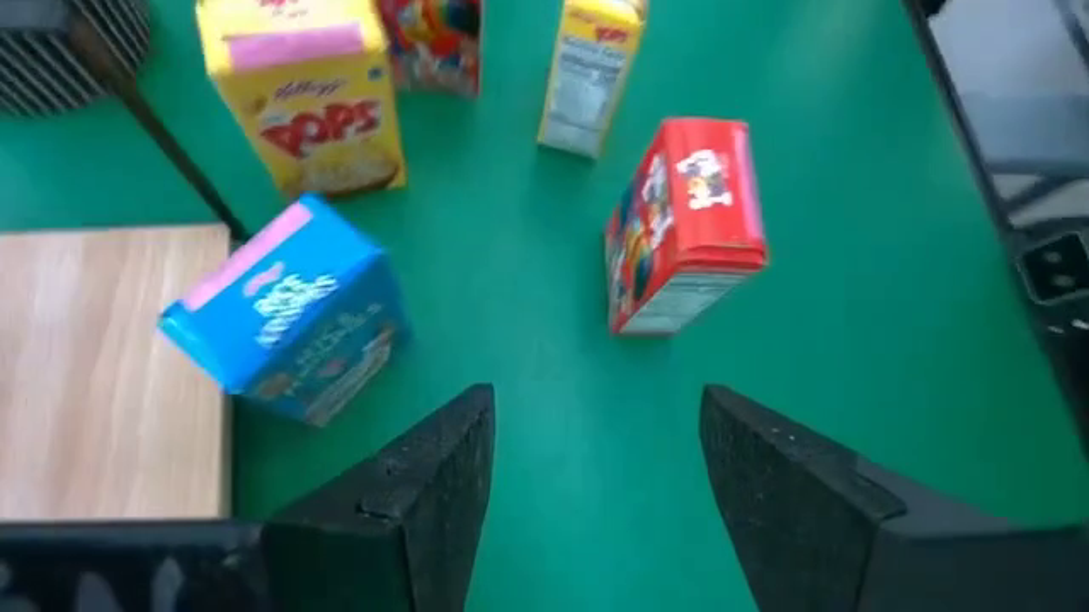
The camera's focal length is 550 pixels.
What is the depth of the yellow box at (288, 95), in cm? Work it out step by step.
Actual size ≈ 7.3 cm
Endpoints: (227, 104), (392, 80)
Apparent size = √((392 − 227)² + (104 − 80)²) = 167 px
Distance from the camera = focal length × actual size / apparent size = 550 × 7.3 / 167 = 24.0 cm
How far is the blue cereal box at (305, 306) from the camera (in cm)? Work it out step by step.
Actual size ≈ 7.1 cm
Endpoints: (225, 386), (370, 242)
Apparent size = √((370 − 225)² + (386 − 242)²) = 204 px
Distance from the camera = focal length × actual size / apparent size = 550 × 7.1 / 204 = 19.1 cm
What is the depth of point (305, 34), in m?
0.231
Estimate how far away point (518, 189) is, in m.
0.365
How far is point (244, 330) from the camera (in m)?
0.191
